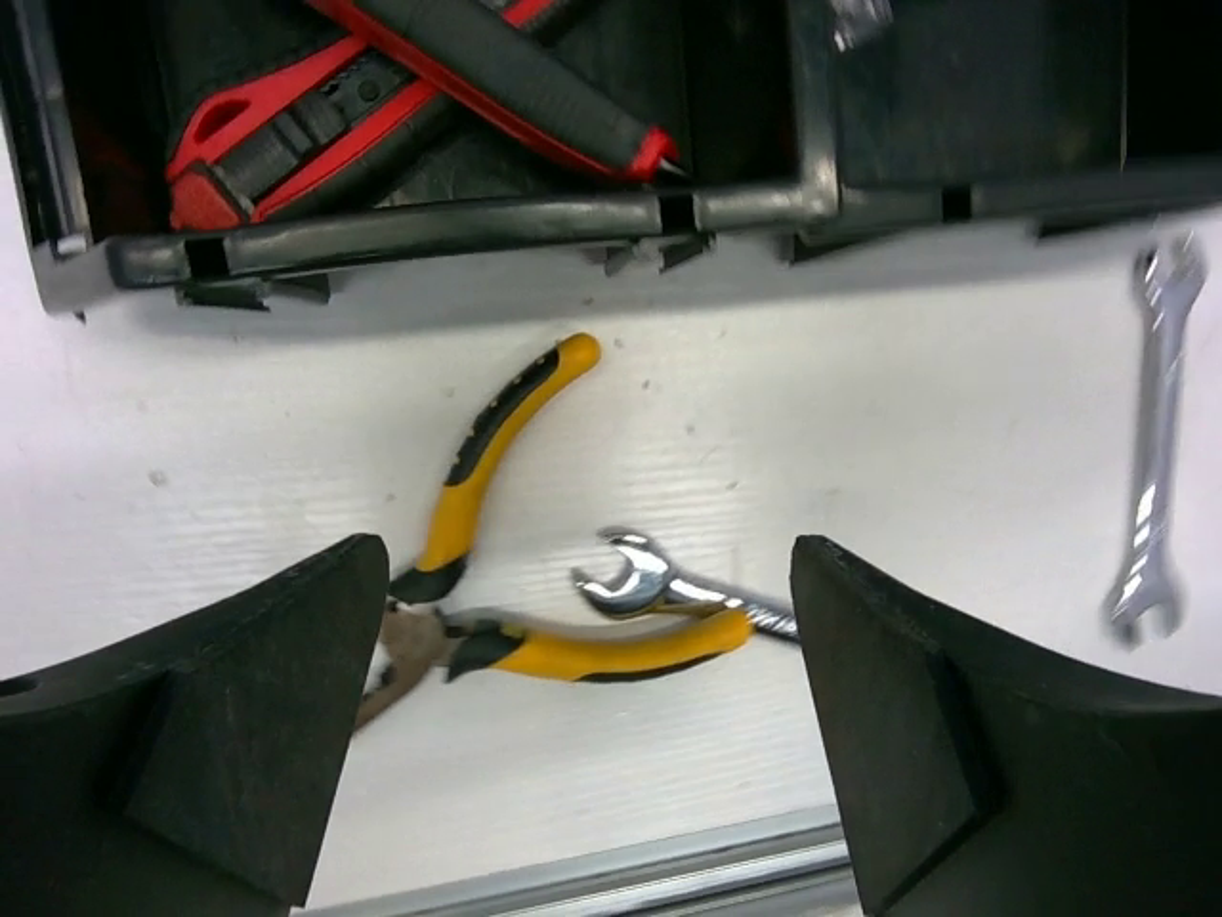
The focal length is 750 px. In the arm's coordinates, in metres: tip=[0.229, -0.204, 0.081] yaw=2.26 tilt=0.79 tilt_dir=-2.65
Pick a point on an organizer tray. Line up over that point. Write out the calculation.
Organizer tray: pixel (478, 226)
Going straight down, the gripper lands at: (546, 490)
Offset right in the image ≈ -0.020 m
Offset up in the image ≈ 0.063 m
Image right, in the arm's axes = (cos(yaw), sin(yaw)) = (cos(2.26), sin(2.26)) = (-0.636, 0.772)
Image up, in the arm's axes = (-sin(yaw), cos(yaw)) = (-0.772, -0.636)
Move = offset right × image right + offset up × image up = -0.020 × (-0.636, 0.772) + 0.063 × (-0.772, -0.636) = (-0.036, -0.056) m
Target = tip + move = (0.229, -0.204) + (-0.036, -0.056) = (0.193, -0.260) m
Length of the move = √((-0.036)² + (-0.056)²) = 0.067 m
Lined up before the move (within 0.02 m)? 0.067 ≥ 0.02, so no
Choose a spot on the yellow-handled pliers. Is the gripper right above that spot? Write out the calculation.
Yellow-handled pliers: pixel (501, 411)
Going straight down, the gripper lands at: (546, 490)
Offset right in the image ≈ -0.013 m
Offset up in the image ≈ 0.025 m
Image right, in the arm's axes = (cos(yaw), sin(yaw)) = (cos(2.26), sin(2.26)) = (-0.636, 0.772)
Image up, in the arm's axes = (-sin(yaw), cos(yaw)) = (-0.772, -0.636)
Move = offset right × image right + offset up × image up = -0.013 × (-0.636, 0.772) + 0.025 × (-0.772, -0.636) = (-0.011, -0.026) m
Target = tip + move = (0.229, -0.204) + (-0.011, -0.026) = (0.218, -0.230) m
Length of the move = √((-0.011)² + (-0.026)²) = 0.028 m
Lined up (within 0.02 m)? 0.028 ≥ 0.02, so no
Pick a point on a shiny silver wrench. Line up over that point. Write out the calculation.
Shiny silver wrench: pixel (659, 589)
Going straight down, the gripper lands at: (546, 490)
Offset right in the image ≈ 0.037 m
Offset up in the image ≈ -0.034 m
Image right, in the arm's axes = (cos(yaw), sin(yaw)) = (cos(2.26), sin(2.26)) = (-0.636, 0.772)
Image up, in the arm's axes = (-sin(yaw), cos(yaw)) = (-0.772, -0.636)
Move = offset right × image right + offset up × image up = 0.037 × (-0.636, 0.772) + (-0.034) × (-0.772, -0.636) = (0.003, 0.050) m
Target = tip + move = (0.229, -0.204) + (0.003, 0.050) = (0.232, -0.154) m
Length of the move = √(0.003² + 0.050²) = 0.050 m
Lined up before the move (within 0.02 m)? 0.050 ≥ 0.02, so no
